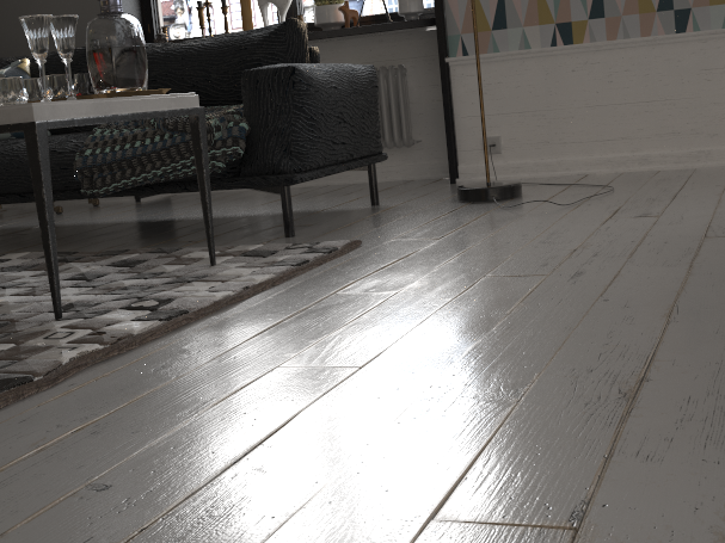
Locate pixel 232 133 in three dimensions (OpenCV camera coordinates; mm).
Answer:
(-441, -469, 3559)

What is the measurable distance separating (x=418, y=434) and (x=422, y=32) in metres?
4.11

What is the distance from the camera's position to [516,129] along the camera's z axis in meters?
4.90

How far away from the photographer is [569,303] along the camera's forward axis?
2.14 metres

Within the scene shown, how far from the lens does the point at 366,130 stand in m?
4.04

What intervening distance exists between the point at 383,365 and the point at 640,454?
2.01 ft

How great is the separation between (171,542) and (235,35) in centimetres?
332

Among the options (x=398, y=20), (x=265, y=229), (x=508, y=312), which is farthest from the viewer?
(x=398, y=20)

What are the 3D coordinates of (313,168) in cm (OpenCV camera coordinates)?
(-17, -36, 373)

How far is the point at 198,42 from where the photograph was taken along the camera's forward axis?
14.0 feet

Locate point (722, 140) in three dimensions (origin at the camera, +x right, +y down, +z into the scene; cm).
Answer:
(158, -58, 458)

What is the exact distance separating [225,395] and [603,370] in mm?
596

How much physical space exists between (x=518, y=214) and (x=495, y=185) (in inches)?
19.1

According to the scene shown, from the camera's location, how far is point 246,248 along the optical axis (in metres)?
3.28

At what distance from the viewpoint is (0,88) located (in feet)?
9.08

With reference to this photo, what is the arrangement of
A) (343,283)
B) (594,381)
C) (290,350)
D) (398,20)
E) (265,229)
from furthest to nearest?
(398,20)
(265,229)
(343,283)
(290,350)
(594,381)

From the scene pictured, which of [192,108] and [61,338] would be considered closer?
[61,338]

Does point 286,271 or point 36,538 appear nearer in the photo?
point 36,538

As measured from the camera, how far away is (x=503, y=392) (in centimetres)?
158

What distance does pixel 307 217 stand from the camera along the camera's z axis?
13.6 ft

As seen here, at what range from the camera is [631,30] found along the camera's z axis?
463cm

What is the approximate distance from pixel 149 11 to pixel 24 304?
346cm

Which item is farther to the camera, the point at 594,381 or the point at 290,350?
the point at 290,350
